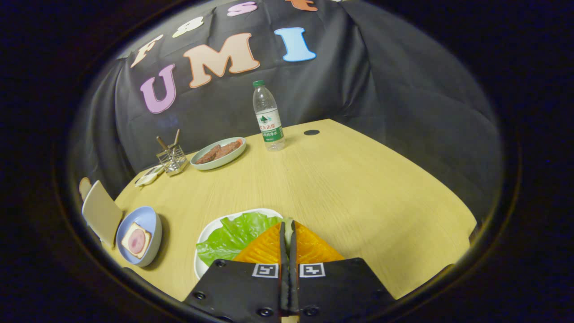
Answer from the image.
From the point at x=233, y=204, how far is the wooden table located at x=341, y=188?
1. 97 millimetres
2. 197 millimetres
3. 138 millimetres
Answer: 2
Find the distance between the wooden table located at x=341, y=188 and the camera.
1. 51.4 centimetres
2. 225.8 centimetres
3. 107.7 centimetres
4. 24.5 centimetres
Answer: 4
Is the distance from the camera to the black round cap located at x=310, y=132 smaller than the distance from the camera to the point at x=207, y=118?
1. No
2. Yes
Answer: 2
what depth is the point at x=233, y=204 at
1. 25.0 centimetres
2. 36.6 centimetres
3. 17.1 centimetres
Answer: 1
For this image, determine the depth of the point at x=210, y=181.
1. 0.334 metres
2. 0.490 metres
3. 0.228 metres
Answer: 1
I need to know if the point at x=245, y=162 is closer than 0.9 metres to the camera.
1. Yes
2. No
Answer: 1
